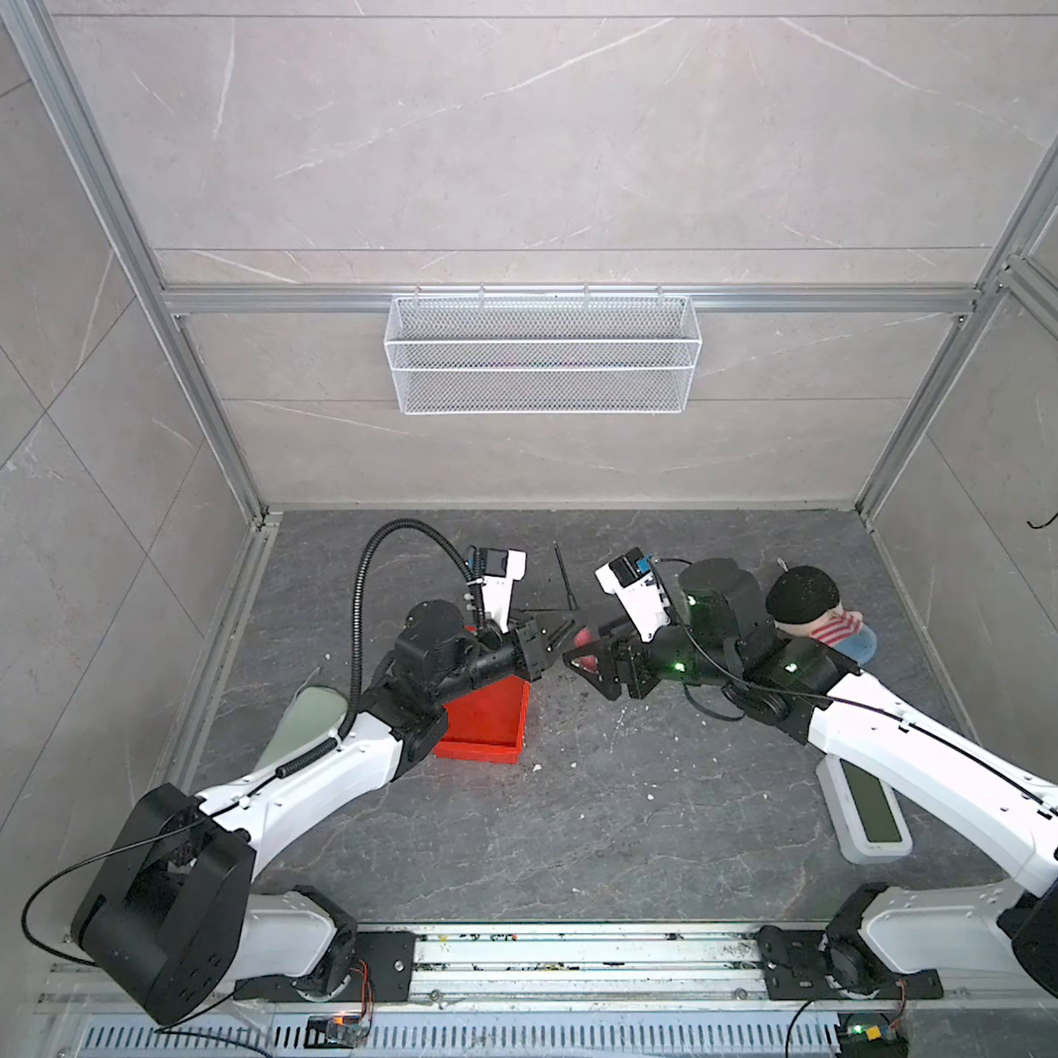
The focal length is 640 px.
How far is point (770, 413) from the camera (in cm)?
111.3
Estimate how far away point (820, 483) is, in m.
1.252
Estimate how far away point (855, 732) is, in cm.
51.2
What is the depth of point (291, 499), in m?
1.261
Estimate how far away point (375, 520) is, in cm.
123.1
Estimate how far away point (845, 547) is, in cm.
118.0
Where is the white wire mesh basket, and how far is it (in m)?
(634, 360), 0.908 m
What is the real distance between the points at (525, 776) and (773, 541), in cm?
63.9
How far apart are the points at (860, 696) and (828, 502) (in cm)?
84.5
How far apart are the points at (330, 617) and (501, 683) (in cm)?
49.0
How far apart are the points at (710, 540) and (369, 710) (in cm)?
77.4
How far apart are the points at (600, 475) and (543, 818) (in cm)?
62.5
